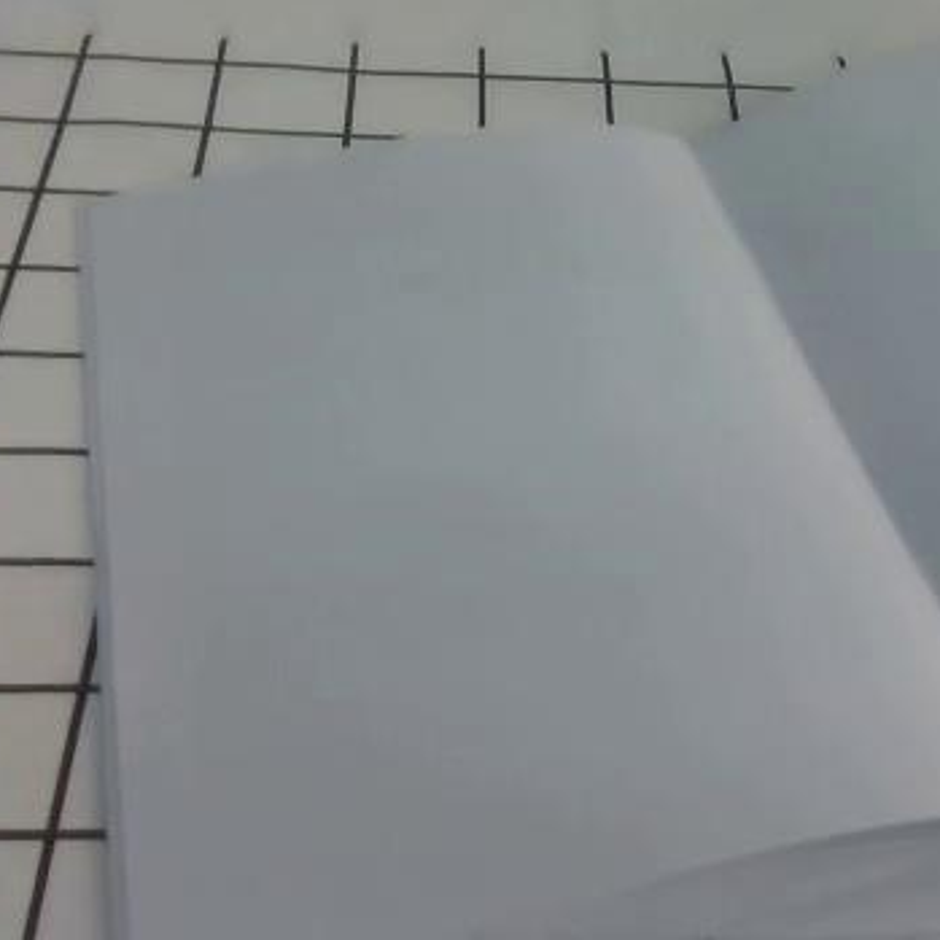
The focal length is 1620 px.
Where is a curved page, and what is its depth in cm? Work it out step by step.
Pixel: (518, 601)
Edge pixels: (104, 602), (852, 456)
Size in the image = √((852 − 104)² + (602 − 456)²) = 762 px
Real size ≈ 21.8 cm
Depth = focal length × real size ÷ size in the image = 1620 × 21.8 ÷ 762 = 46.3 cm
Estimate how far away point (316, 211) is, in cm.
56.3
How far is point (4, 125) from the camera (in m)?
0.583
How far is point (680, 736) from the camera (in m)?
0.417
